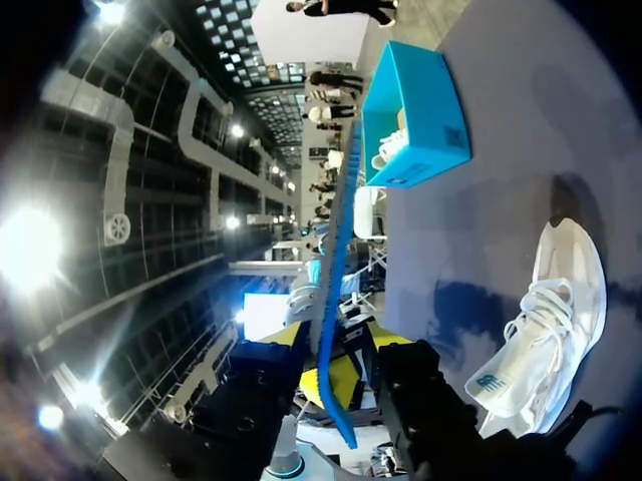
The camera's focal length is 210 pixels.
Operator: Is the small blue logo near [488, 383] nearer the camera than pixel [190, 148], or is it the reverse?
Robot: the small blue logo near [488, 383]
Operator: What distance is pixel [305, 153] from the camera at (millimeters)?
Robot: around 6940 millimeters
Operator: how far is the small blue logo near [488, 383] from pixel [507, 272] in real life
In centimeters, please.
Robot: around 22.0 centimeters
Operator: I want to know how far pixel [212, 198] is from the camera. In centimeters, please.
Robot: around 584.1 centimeters
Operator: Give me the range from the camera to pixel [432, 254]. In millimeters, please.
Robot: around 517 millimeters
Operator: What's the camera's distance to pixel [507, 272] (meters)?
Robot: around 0.252 meters
